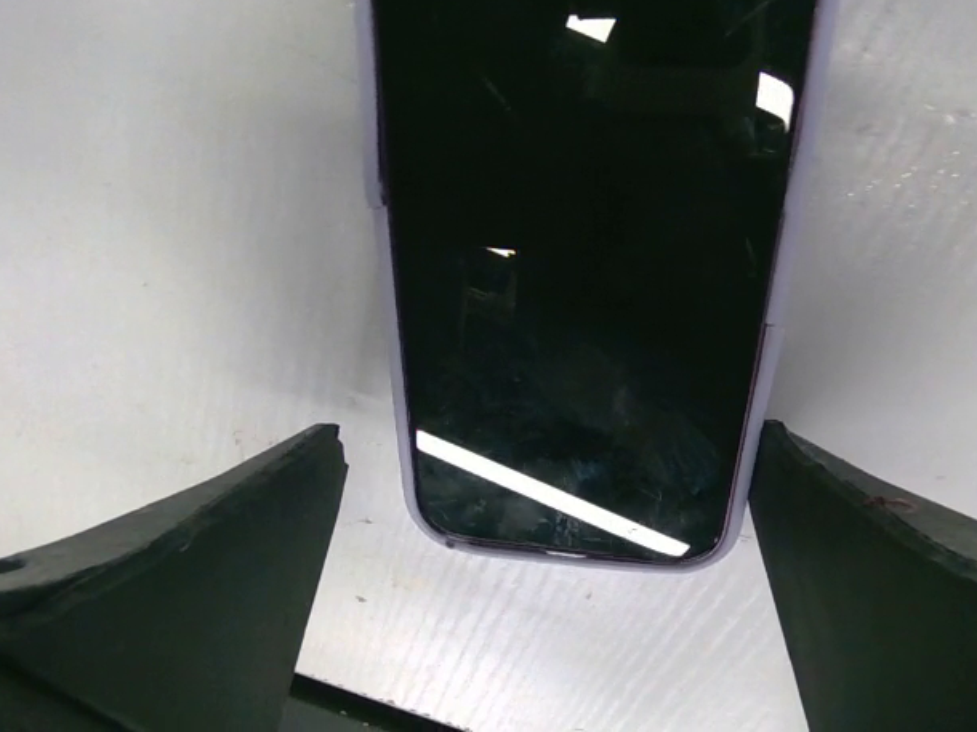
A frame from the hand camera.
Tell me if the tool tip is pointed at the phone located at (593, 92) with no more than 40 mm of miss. no
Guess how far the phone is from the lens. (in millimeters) 116 mm
